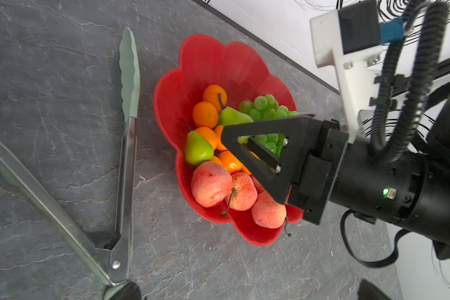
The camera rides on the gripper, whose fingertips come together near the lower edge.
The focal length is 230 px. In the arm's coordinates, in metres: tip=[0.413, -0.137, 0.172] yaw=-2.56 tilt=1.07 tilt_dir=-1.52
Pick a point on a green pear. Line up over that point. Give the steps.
Green pear: at (198, 147)
Going straight down, the gripper lands at: (121, 278)
Error right in the image: about 0.039 m
Error up in the image: about 0.114 m
Image right, in the arm's axes = (cos(yaw), sin(yaw)) = (cos(-2.56), sin(-2.56)) = (-0.836, -0.549)
Image up, in the arm's axes = (-sin(yaw), cos(yaw)) = (0.549, -0.836)
Move = error right * image right + error up * image up = 0.039 * (-0.836, -0.549) + 0.114 * (0.549, -0.836) = (0.030, -0.117) m
New position = tip + move = (0.413, -0.137) + (0.030, -0.117) = (0.443, -0.254) m
Distance to move = sqrt(0.030^2 + (-0.117)^2) = 0.121 m
Lined up before the move (within 0.02 m)? 0.121 >= 0.02, so no
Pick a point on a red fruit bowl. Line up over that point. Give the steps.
Red fruit bowl: at (214, 56)
Going straight down, the gripper lands at: (121, 278)
Error right in the image: about 0.054 m
Error up in the image: about 0.243 m
Image right, in the arm's axes = (cos(yaw), sin(yaw)) = (cos(-2.56), sin(-2.56)) = (-0.836, -0.549)
Image up, in the arm's axes = (-sin(yaw), cos(yaw)) = (0.549, -0.836)
Move = error right * image right + error up * image up = 0.054 * (-0.836, -0.549) + 0.243 * (0.549, -0.836) = (0.088, -0.233) m
New position = tip + move = (0.413, -0.137) + (0.088, -0.233) = (0.501, -0.370) m
Distance to move = sqrt(0.088^2 + (-0.233)^2) = 0.249 m
Lined up before the move (within 0.02 m)? 0.249 >= 0.02, so no
